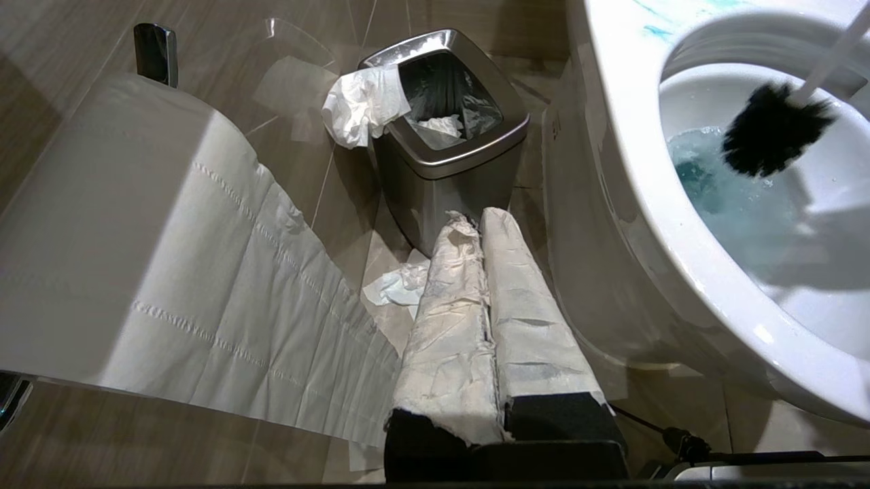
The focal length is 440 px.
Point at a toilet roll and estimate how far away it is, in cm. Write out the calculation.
Location: (179, 299)
Endpoints: (177, 401), (234, 125)
Span in the image = sqrt((234 - 177)**2 + (401 - 125)**2) = 282 px
Real span ~ 10.5 cm
Depth = focal length * real span / span in the image = 440 * 10.5 / 282 = 16.4 cm
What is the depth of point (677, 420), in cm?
65.9
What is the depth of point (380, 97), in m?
0.558
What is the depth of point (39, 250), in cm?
12.8
